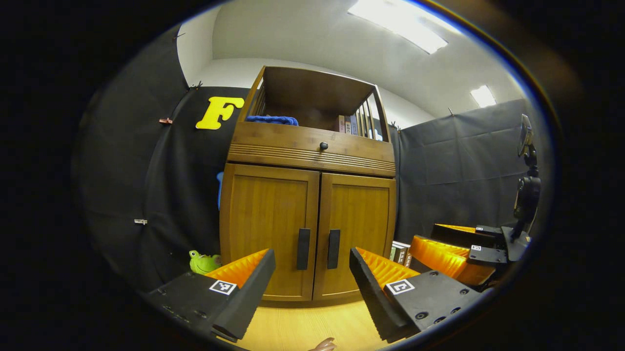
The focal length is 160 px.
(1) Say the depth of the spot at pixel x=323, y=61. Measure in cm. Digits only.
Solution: 155.2
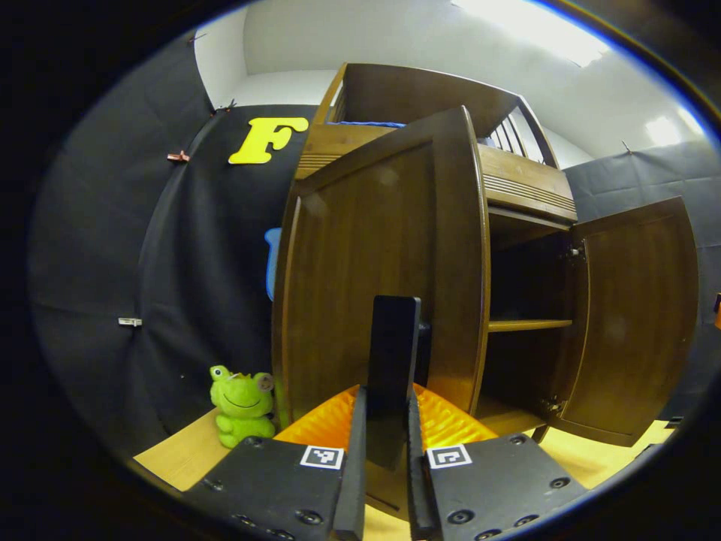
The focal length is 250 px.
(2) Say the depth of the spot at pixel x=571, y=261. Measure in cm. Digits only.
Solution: 36.5
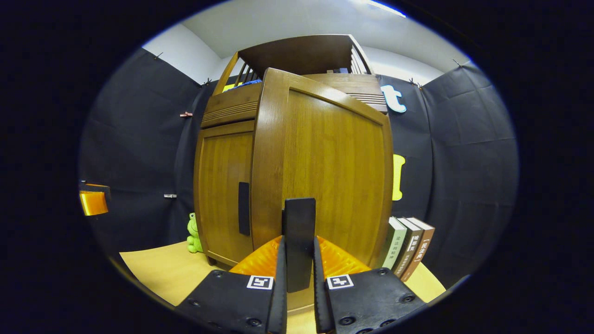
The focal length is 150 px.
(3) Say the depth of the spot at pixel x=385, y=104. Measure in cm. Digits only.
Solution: 27.3
